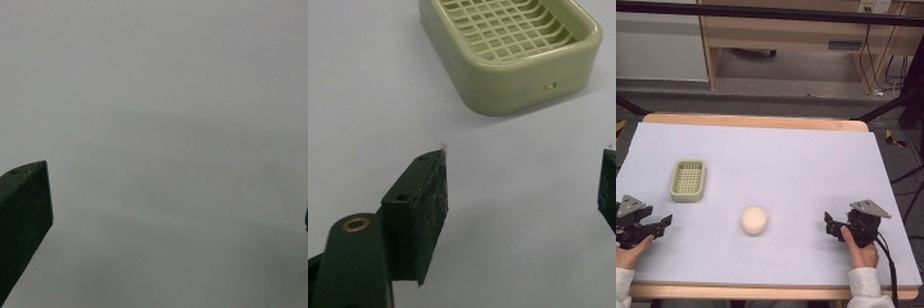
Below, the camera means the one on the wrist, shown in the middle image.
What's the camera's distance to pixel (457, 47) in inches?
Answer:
5.7 inches
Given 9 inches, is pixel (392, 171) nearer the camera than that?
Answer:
yes
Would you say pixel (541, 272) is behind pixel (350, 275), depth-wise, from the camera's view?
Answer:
yes
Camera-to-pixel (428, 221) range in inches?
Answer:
3.1 inches
